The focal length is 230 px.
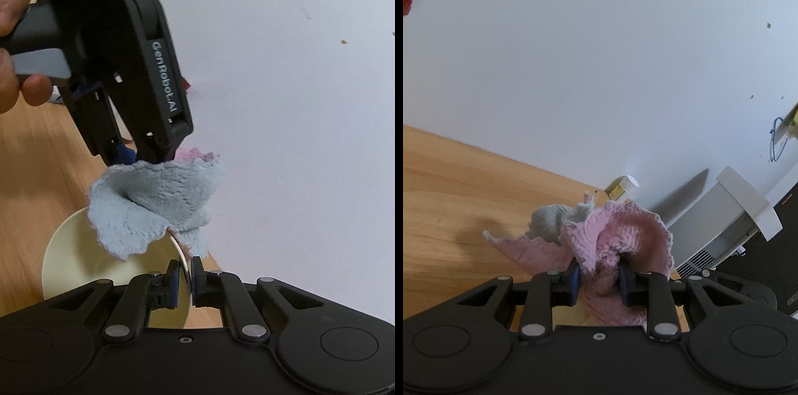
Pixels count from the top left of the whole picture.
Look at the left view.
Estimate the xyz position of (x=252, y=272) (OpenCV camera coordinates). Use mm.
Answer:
(114, 153, 453)

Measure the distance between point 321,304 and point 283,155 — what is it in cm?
40.3

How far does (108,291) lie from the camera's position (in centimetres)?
8.0

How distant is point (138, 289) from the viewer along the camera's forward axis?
8.3 centimetres

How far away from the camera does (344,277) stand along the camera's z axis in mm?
379

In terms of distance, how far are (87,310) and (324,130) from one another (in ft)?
1.56

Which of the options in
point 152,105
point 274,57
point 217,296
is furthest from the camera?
point 274,57

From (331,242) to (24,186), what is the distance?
1.633ft

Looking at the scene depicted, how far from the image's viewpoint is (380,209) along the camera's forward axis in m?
0.35

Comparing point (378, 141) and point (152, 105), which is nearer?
point (152, 105)

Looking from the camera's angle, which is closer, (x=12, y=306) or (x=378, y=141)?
(x=12, y=306)

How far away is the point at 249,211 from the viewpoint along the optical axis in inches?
18.04

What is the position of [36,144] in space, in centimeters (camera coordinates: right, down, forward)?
(-21.4, -7.5, 25.1)

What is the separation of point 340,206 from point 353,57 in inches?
13.18

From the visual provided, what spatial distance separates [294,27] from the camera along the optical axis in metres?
0.40

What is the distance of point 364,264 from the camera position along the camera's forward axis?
1.195 ft

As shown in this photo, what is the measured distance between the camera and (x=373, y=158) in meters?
0.36
